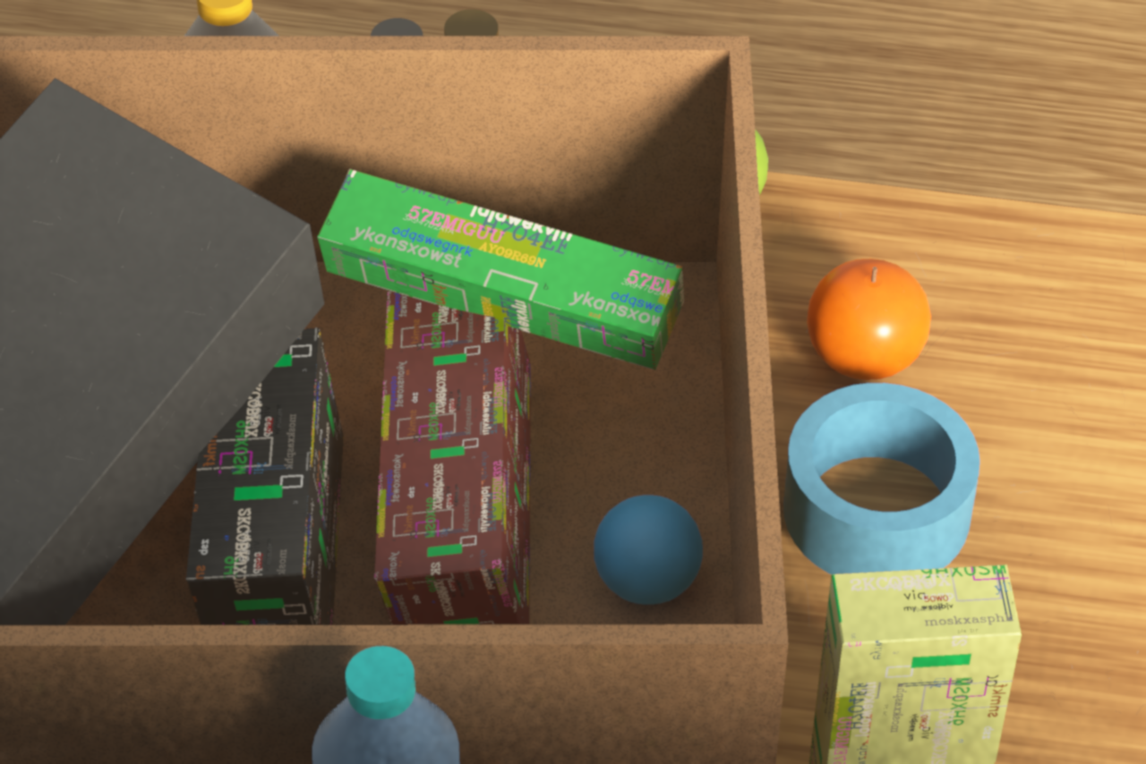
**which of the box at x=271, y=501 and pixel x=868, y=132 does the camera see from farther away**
pixel x=868, y=132

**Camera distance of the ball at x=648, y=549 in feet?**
5.0

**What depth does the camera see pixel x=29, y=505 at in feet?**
4.7

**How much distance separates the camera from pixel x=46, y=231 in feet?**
4.9

